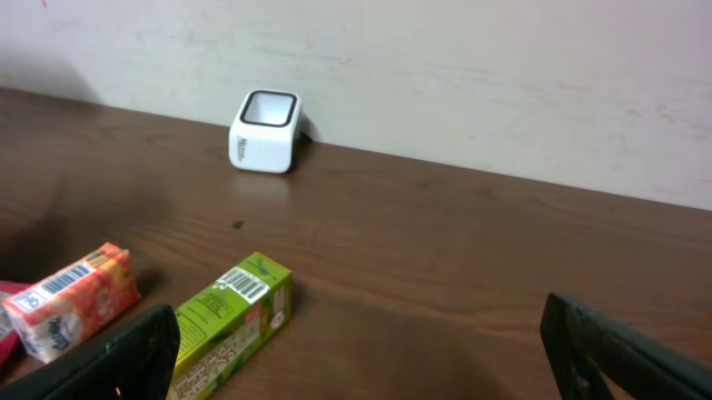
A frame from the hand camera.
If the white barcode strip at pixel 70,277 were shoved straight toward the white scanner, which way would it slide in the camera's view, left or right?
right
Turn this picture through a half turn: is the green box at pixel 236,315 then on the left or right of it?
right
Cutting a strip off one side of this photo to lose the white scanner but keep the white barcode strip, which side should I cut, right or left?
right
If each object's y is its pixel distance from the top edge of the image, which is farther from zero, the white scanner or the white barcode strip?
the white barcode strip
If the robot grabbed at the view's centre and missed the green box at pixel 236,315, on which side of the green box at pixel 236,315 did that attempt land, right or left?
right
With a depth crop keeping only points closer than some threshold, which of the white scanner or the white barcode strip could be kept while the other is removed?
the white barcode strip
